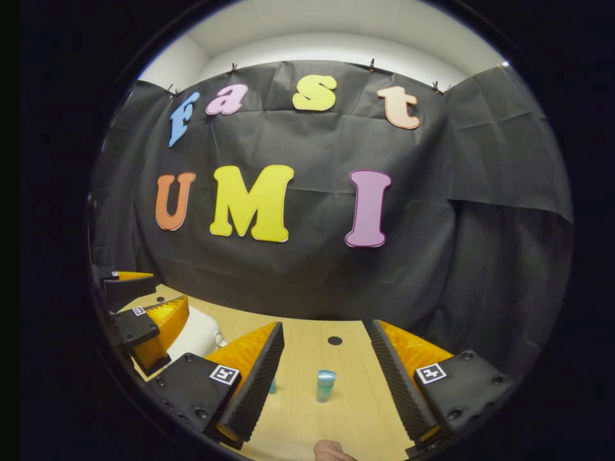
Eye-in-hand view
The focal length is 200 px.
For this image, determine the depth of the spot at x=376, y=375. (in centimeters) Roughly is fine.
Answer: The depth is 37cm.
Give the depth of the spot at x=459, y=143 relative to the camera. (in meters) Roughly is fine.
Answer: I'd say 0.62m.
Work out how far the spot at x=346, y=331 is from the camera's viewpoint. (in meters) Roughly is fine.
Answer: I'd say 0.62m.
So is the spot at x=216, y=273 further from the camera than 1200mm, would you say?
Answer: no
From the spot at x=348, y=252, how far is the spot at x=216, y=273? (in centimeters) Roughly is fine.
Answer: ~55cm
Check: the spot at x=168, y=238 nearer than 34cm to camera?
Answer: no
